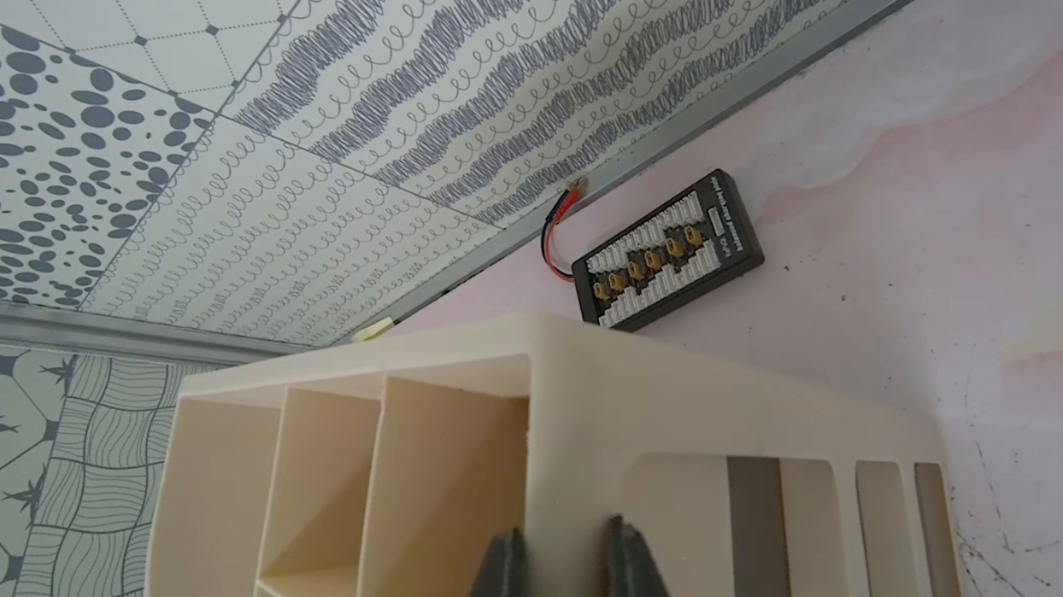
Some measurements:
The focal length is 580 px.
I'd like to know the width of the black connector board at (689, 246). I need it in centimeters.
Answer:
~6.8 cm
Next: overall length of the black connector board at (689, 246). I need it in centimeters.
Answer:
~14.2 cm
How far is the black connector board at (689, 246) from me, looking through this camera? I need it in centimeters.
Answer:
~40.2 cm
